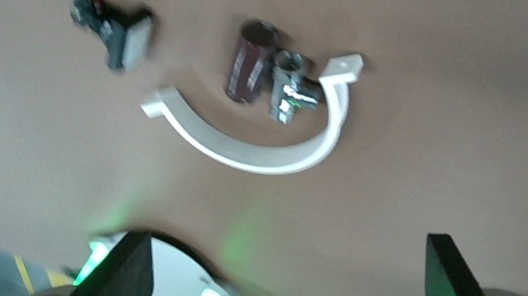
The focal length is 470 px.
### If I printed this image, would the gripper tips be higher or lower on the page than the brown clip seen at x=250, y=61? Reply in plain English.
The gripper tips are lower in the image.

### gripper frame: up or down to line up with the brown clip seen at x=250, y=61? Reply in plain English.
For pointing at the brown clip seen at x=250, y=61, the required vertical shift in gripper coordinates is up.

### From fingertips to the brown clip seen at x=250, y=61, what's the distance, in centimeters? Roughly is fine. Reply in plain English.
Distance from the claw tips to the brown clip seen at x=250, y=61 is estimated at 19 centimeters.

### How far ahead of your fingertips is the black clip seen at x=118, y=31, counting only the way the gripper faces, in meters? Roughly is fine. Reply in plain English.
Along where the gripper points, the separation between its tips and the black clip seen at x=118, y=31 is 0.18 meters.

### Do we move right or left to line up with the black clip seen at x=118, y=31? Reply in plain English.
To line up with the black clip seen at x=118, y=31, the gripper must shift left.

